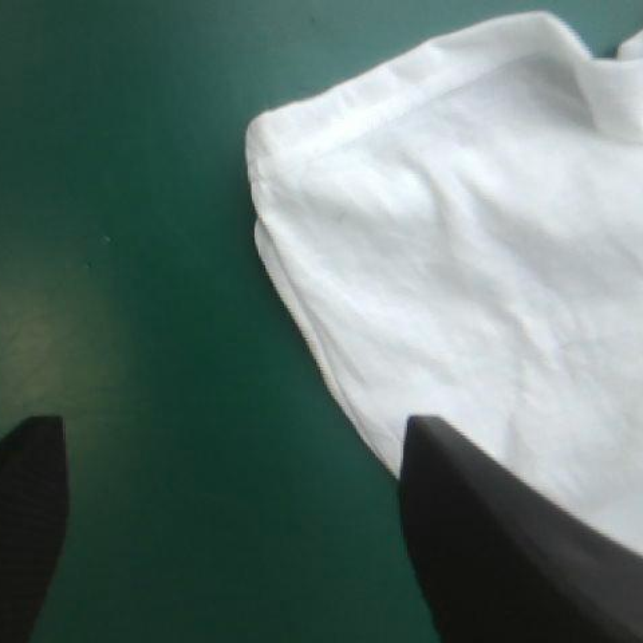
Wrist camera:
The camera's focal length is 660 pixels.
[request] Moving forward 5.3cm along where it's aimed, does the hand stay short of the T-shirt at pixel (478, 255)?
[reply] yes
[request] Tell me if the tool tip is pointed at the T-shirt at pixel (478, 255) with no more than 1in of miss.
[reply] no
